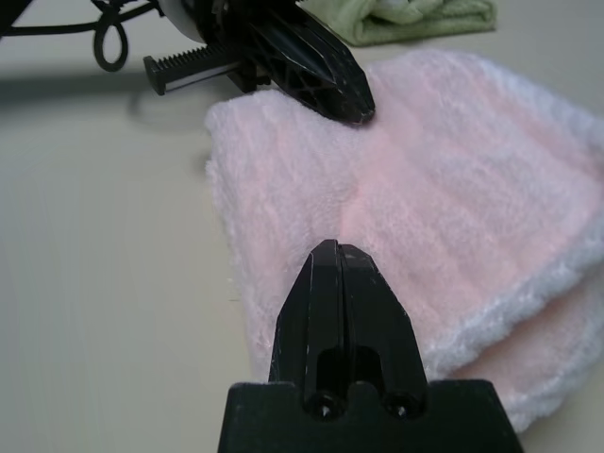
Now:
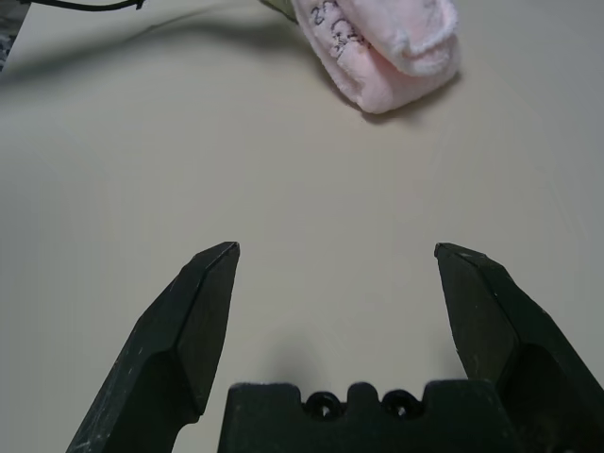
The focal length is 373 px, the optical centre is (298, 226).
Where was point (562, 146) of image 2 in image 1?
out of view
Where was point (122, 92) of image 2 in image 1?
[100, 132]
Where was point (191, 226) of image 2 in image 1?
[141, 410]
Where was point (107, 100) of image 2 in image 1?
[77, 143]
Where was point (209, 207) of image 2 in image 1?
[181, 366]
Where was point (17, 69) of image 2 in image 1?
out of view
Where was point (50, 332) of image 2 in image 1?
out of view
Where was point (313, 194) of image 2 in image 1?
hidden
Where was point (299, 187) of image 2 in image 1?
hidden
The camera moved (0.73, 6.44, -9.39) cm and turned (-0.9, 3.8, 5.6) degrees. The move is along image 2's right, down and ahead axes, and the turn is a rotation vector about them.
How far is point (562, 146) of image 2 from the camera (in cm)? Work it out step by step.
In image 1: out of view, so can't triangulate
Depth ≈ 28.2 cm
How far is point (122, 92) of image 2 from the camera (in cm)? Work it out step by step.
In image 1: (100, 132)
Lens distortion: small
Without the rotation = (100, 132) rotated by (0.9, -3.8, -5.6) degrees = (57, 144)
Shift in x = 57 − 122 = -65 px
Pixels from centre = 57 − 298 = -241 px
Depth = (focal length × move right − pixels from centre × move ahead) ÷ shift = (373 × 0.73 − (-241) × (-9.39)) ÷ (-65) = (272.29 − 2262.99) ÷ (-65) = -1990.7 ÷ (-65) = 30.6 cm
